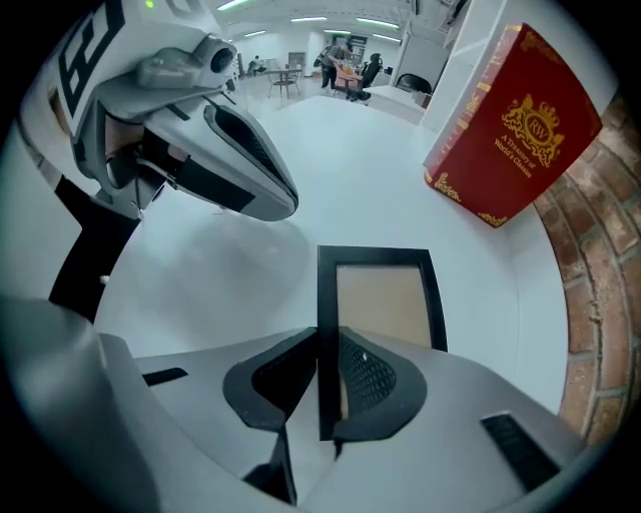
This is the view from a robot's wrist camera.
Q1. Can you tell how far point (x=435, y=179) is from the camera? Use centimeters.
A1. 19.2

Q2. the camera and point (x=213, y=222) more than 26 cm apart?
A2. No

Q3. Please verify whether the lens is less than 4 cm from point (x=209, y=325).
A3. No

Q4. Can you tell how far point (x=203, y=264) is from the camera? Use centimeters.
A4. 12.8

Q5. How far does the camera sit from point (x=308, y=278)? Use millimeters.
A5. 129

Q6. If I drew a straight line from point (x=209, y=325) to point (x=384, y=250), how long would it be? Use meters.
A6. 0.172

